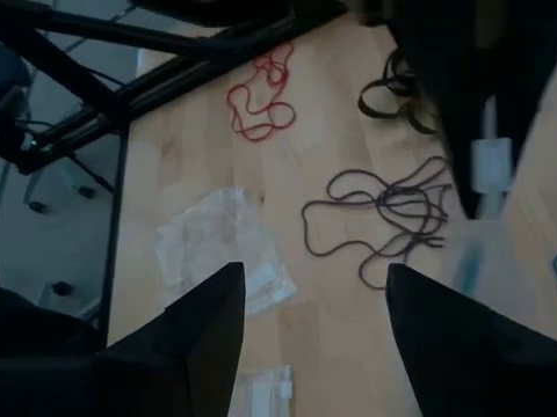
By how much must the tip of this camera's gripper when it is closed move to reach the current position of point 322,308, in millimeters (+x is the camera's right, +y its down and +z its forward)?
(32, 79, 259)

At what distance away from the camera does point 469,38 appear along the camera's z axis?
95 mm

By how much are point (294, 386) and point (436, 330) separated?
0.310 metres

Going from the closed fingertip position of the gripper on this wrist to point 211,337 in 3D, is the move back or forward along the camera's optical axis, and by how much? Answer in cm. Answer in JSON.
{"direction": "back", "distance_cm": 3.9}

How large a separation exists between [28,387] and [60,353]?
0.518 meters

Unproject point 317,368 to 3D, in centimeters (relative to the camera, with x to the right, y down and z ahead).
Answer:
(3.6, 14.8, 34.6)

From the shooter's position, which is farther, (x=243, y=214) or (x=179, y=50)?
(x=179, y=50)

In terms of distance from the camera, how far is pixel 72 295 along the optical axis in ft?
5.158

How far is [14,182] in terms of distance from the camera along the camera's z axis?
2187 mm

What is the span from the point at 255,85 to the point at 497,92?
0.473m

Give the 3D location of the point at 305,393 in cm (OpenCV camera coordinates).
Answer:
(2.5, 16.9, 34.3)

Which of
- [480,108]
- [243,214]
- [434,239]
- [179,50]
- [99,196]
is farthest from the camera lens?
[99,196]

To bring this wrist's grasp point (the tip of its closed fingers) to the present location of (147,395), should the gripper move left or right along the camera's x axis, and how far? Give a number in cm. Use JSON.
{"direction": "left", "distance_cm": 2.6}

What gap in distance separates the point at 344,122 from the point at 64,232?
173.2 cm

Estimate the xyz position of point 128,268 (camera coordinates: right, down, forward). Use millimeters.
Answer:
(-206, 82, 514)

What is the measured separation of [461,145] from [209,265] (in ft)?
1.241

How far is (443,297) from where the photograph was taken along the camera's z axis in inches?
3.01

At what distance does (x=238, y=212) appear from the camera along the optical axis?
462 millimetres

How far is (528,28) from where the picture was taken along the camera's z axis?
0.092 metres

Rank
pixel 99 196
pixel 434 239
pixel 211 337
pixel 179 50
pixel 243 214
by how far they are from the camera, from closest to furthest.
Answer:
pixel 211 337
pixel 434 239
pixel 243 214
pixel 179 50
pixel 99 196

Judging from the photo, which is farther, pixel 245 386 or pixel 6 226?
pixel 6 226

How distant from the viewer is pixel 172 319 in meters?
0.069

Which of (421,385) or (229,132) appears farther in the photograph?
(229,132)

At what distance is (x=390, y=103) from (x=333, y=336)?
258mm

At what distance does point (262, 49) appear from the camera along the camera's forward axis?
55.4cm

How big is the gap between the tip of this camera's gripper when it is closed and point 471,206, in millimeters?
52

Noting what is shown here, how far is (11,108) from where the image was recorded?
1485 millimetres
